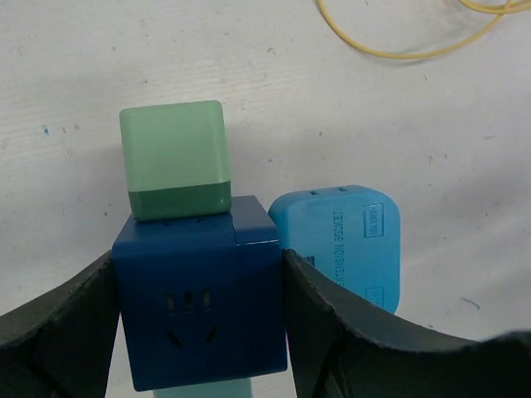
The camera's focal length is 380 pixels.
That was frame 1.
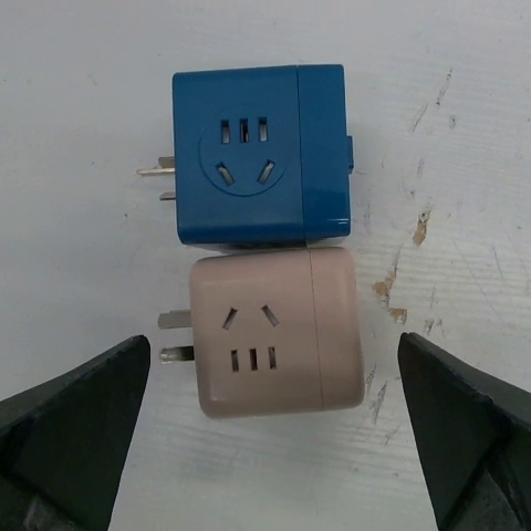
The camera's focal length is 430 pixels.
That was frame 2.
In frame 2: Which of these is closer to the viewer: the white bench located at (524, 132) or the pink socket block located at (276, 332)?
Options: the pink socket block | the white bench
the pink socket block
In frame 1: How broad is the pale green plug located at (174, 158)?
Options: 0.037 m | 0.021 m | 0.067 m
0.037 m
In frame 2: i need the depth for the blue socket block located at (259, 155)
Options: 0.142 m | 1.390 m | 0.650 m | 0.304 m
0.142 m
